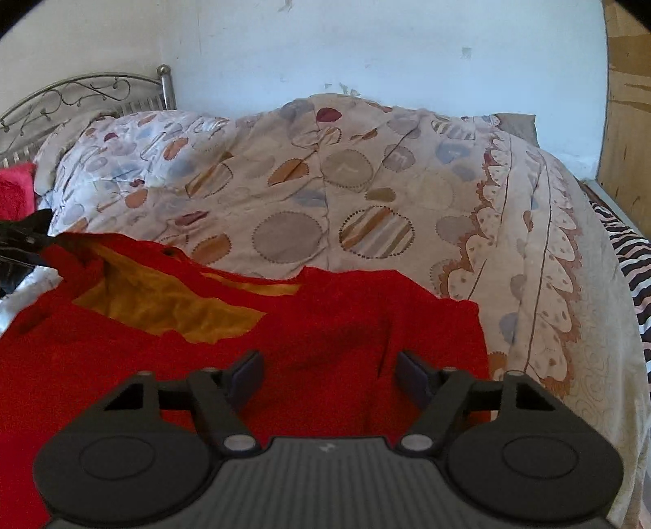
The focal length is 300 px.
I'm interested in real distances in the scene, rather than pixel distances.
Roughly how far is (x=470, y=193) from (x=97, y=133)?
3.327 ft

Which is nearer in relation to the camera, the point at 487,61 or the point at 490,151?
the point at 490,151

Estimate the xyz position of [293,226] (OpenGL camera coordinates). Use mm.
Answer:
(-37, 60, -310)

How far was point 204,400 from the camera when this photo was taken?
7.3 cm

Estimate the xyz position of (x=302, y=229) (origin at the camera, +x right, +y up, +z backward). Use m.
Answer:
(-0.027, 0.056, -0.307)

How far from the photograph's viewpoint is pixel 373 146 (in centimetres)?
39.8

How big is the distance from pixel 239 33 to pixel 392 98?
88.1 cm

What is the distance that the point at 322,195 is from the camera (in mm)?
346

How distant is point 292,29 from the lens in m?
1.00

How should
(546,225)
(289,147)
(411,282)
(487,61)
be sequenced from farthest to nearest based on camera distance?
1. (487,61)
2. (289,147)
3. (546,225)
4. (411,282)

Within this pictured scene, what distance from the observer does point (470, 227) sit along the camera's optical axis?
0.29 m

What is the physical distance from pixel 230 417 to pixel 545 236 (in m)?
0.32

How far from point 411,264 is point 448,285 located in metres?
0.04

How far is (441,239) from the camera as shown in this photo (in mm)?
286

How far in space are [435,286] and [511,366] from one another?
101 millimetres

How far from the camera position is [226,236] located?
308mm

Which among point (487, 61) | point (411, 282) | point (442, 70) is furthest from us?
point (442, 70)

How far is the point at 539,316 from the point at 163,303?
28.4cm

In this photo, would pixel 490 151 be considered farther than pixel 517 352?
Yes

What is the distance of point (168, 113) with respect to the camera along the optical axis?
0.63 m

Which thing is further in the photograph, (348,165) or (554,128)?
(554,128)

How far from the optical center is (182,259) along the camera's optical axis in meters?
0.28

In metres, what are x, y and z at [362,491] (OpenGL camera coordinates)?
(0.006, -0.036, -0.043)
